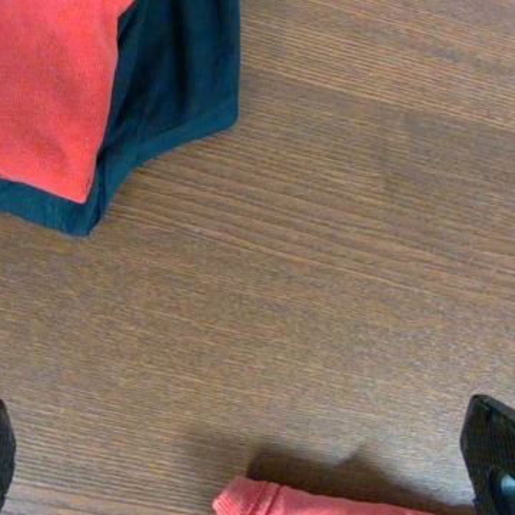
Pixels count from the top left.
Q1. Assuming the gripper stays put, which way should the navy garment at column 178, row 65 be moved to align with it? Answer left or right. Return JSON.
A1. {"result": "right"}

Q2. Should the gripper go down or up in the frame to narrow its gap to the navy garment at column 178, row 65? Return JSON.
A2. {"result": "up"}

